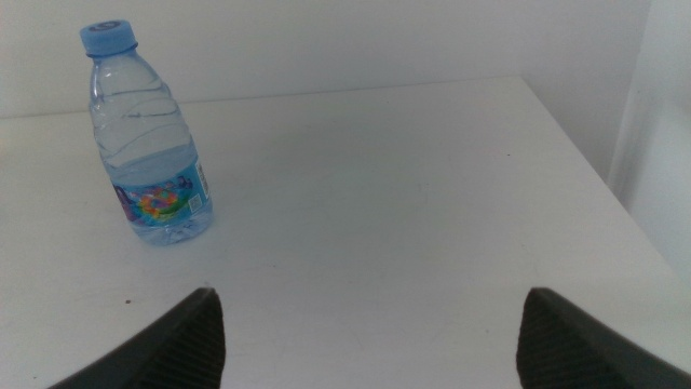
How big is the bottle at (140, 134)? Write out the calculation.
Actual span ≈ 16.1 cm
Edges: (97, 24), (182, 239)
Span in the image = √((182 − 97)² + (239 − 24)²) = 231 px
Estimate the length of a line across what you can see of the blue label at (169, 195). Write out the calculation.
Actual span ≈ 6.1 cm
Edges: (125, 209), (206, 184)
Span in the image = √((206 − 125)² + (209 − 184)²) = 85 px
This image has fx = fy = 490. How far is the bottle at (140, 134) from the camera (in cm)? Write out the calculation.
Distance from the camera = focal length × actual span / span in the image = 490 × 16.1 / 231 = 34.2 cm
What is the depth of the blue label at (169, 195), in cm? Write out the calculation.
Distance from the camera = focal length × actual span / span in the image = 490 × 6.1 / 85 = 35.2 cm
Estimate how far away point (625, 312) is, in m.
0.298
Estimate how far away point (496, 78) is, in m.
0.618
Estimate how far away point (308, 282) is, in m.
0.339
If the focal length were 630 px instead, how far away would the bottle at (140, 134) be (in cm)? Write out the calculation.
Distance from the camera = focal length × actual span / span in the image = 630 × 16.1 / 231 = 43.9 cm
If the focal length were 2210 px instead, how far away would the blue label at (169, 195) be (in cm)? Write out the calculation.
Distance from the camera = focal length × actual span / span in the image = 2210 × 6.1 / 85 = 158.6 cm
